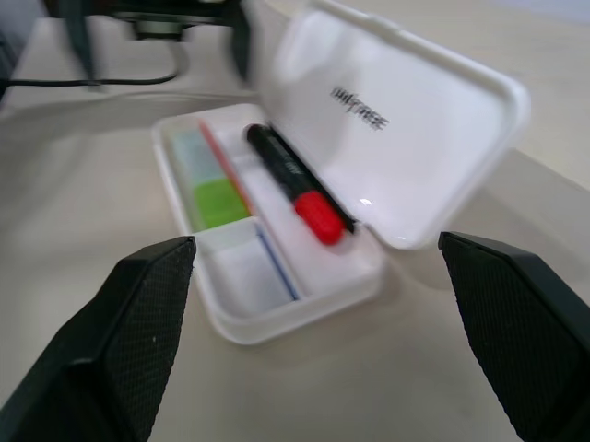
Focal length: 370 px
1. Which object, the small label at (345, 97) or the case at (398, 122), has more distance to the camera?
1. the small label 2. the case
1
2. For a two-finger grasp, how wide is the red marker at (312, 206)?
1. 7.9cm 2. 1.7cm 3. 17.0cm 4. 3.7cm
2
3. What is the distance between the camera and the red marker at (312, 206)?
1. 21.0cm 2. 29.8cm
1
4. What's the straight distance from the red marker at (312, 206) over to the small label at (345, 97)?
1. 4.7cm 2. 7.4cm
2
